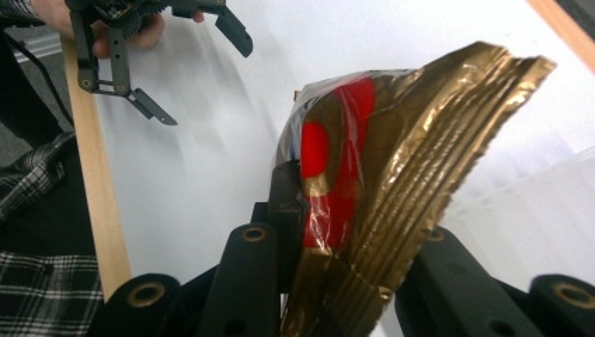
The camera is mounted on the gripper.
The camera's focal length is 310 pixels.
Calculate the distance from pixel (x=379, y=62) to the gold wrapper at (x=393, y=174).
29.9 centimeters.
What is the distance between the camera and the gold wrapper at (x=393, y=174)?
5.9 centimeters.
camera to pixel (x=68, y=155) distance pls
36.8 centimeters.
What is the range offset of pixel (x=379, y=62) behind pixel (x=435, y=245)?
25.2 centimeters.
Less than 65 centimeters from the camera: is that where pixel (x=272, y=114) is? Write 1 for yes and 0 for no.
1
